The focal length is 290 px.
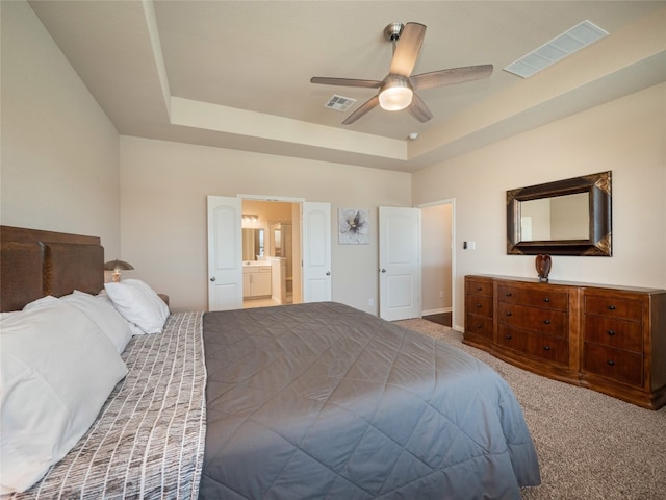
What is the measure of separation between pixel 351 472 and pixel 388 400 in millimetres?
266

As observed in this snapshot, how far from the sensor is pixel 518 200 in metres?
3.52

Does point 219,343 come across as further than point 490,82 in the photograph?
No

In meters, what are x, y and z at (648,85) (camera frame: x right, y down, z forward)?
(2.72, -1.41, 2.47)

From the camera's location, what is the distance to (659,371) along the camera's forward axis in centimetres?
230

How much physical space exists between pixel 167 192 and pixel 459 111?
3.84m

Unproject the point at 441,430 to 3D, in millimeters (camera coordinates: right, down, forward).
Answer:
(434, 720, 1146)

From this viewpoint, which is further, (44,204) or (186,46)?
(186,46)

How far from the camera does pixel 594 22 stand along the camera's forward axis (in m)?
2.16

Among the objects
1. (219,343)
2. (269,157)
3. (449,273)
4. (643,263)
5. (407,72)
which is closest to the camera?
(219,343)

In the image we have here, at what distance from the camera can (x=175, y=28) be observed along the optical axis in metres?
2.19

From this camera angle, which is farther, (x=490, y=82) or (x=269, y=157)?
(x=269, y=157)

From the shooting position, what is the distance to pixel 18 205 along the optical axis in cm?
154

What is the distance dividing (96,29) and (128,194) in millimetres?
2074

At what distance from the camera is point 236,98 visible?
3219 millimetres

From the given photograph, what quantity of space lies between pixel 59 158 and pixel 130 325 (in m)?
1.25

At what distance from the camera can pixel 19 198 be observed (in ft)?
5.08

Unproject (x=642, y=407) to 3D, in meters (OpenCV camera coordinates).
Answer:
(2.42, 1.23, 2.24)

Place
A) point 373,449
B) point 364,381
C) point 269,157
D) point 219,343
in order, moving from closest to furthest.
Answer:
1. point 373,449
2. point 364,381
3. point 219,343
4. point 269,157

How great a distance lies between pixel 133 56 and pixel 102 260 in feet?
5.19

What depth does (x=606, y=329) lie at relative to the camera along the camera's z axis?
2490 millimetres

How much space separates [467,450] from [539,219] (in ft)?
10.1

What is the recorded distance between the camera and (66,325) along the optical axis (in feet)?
3.41
